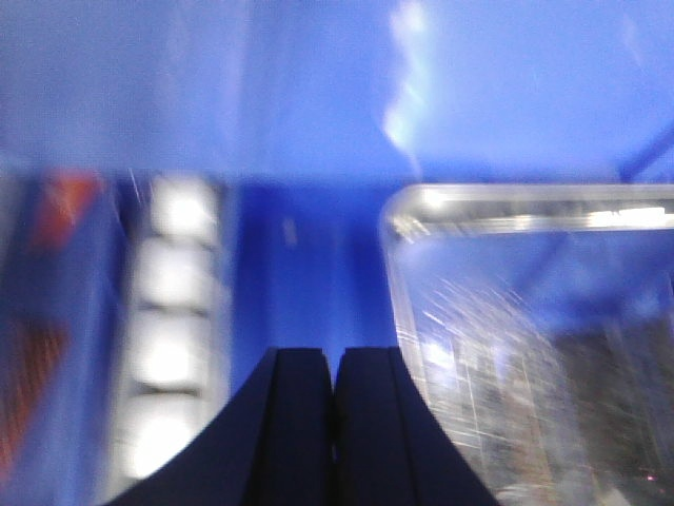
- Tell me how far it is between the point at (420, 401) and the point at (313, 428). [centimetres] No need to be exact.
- 2 cm
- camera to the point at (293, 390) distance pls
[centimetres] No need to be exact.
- 10 cm
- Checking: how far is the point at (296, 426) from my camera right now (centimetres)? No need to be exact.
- 9 cm
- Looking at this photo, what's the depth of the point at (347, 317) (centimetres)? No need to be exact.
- 76 cm
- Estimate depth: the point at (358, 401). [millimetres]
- 92 mm
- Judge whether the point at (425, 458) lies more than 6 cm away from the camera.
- yes
